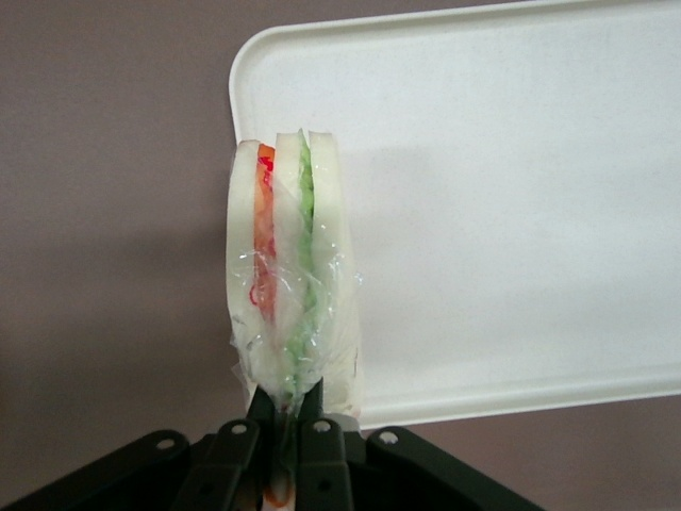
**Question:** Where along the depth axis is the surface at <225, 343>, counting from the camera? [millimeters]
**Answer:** 295 mm, roughly.

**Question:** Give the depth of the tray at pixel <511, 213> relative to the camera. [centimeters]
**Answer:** Around 27.8 cm.

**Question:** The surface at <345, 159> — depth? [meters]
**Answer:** Maybe 0.268 m.

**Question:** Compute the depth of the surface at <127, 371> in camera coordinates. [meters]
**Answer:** I'd estimate 0.297 m.

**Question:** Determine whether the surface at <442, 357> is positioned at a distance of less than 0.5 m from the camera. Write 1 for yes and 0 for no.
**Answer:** 1

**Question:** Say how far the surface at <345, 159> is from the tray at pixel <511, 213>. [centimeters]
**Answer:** ~11.8 cm

